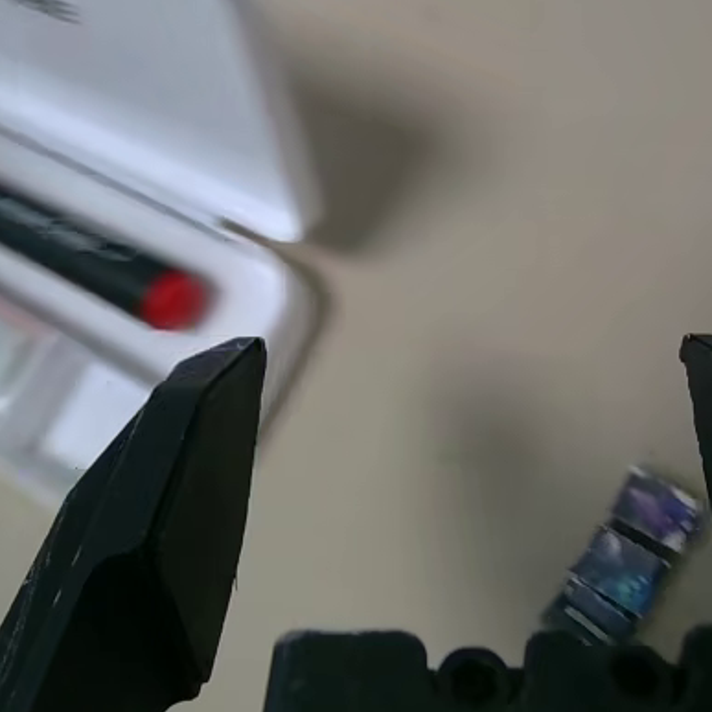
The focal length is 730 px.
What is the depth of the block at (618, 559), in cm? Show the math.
Real size ≈ 1.8 cm
Edges: (590, 542), (663, 587)
Size in the image = √((663 - 590)² + (587 - 542)²) = 86 px
Depth = focal length × real size / size in the image = 730 × 1.8 / 86 = 15.3 cm
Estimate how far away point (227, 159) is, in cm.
18.7
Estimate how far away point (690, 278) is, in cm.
18.0
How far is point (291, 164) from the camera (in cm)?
16.9
